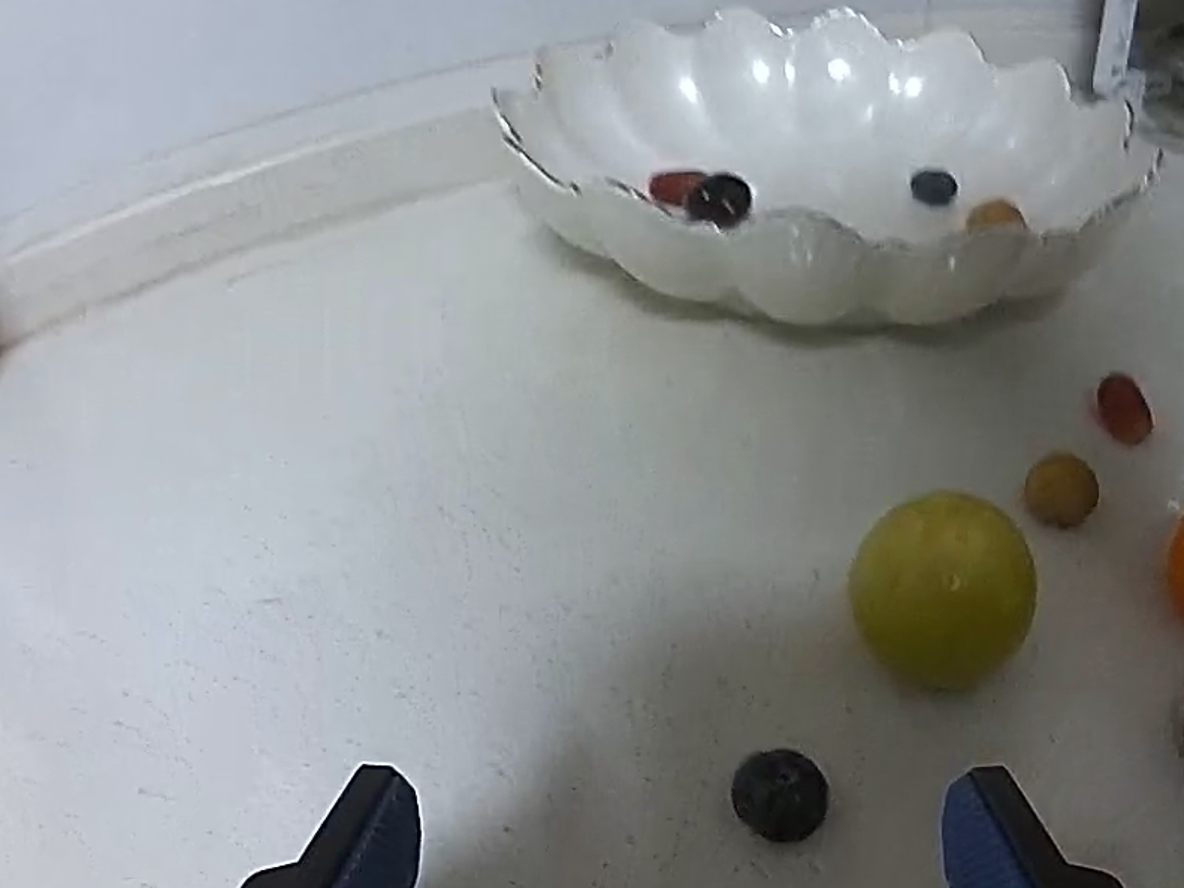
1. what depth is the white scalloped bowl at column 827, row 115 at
45.9 cm
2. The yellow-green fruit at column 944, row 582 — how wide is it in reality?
4.6 cm
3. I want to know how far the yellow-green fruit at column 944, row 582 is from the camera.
20.9 cm
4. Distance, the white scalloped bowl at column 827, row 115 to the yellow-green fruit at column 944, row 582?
34.9 cm
